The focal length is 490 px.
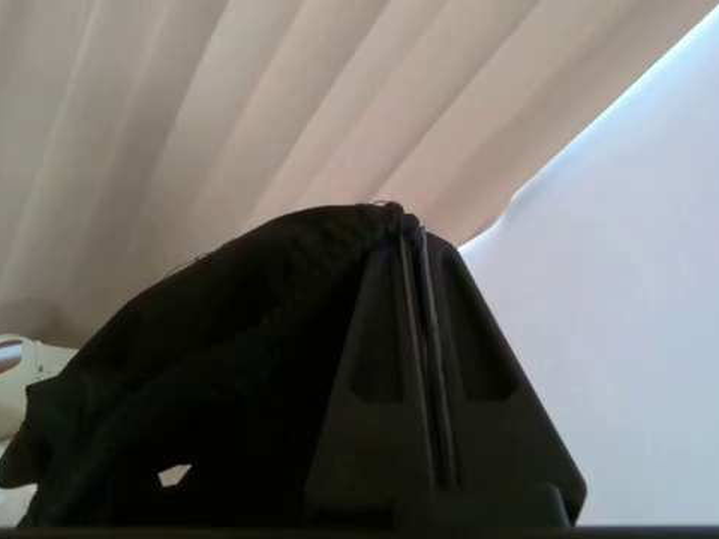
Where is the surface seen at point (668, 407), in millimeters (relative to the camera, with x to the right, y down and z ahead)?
(399, 178, 603)

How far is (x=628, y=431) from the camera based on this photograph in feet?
2.080

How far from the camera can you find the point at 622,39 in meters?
0.734

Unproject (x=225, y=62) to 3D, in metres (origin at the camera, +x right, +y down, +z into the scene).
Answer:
(-0.202, -0.315, 0.742)

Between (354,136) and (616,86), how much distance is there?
1.467ft

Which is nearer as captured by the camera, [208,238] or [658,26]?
[658,26]

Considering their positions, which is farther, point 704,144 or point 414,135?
point 414,135

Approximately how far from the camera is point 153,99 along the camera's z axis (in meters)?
0.797

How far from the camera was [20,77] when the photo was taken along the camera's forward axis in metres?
0.767

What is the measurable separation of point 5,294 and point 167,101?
2.132ft

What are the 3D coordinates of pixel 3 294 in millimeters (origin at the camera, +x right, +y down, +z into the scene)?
(-785, 55, 1090)

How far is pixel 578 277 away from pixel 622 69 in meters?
0.345

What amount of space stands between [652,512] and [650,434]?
93 millimetres

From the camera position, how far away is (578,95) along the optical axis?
80.3cm

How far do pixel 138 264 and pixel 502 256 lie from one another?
2.511 feet

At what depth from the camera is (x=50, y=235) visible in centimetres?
100.0

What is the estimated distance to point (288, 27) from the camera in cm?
71.3

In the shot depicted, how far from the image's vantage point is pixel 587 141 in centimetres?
85.6

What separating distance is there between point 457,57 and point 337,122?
0.726 ft

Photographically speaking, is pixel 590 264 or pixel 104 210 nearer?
pixel 590 264

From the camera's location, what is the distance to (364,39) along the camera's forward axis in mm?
732

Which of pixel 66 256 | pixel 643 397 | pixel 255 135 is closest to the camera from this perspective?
pixel 643 397

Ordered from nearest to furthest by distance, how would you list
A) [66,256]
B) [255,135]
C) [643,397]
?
[643,397] < [255,135] < [66,256]
